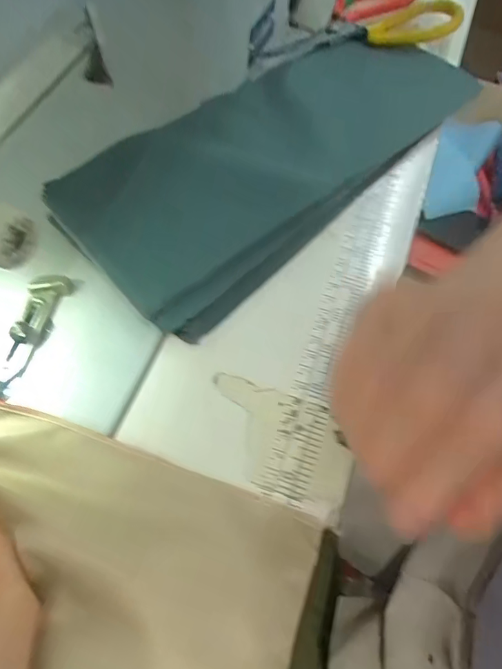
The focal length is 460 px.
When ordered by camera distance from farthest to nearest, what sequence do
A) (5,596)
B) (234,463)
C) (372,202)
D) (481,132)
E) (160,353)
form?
(481,132), (372,202), (160,353), (234,463), (5,596)

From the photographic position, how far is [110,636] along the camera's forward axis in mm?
184

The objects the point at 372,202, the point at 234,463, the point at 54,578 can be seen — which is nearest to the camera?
the point at 54,578

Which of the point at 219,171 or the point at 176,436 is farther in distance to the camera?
the point at 219,171

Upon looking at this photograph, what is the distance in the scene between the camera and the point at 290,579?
20.5 cm

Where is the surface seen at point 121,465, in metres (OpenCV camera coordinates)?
(-0.065, 0.066, 0.230)

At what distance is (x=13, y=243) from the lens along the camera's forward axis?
0.470ft

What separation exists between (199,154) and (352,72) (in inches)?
5.39

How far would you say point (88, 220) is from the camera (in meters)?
0.299

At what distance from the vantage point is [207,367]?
26.3 centimetres

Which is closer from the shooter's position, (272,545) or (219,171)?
(272,545)

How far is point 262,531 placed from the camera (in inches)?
8.55

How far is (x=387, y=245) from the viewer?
1.017ft

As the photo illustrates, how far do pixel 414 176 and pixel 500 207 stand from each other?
363 millimetres

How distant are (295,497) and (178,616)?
0.076 meters

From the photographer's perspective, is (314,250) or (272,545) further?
(314,250)

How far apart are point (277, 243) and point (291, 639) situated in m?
0.216

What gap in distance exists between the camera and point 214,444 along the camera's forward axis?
244mm

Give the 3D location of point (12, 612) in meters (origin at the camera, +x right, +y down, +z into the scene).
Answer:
(-0.089, 0.104, 0.173)

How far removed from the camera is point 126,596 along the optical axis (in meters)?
0.188

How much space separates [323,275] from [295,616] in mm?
188

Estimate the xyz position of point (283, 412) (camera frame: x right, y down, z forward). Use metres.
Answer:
(0.018, 0.043, 0.253)

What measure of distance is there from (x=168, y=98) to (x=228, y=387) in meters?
0.243
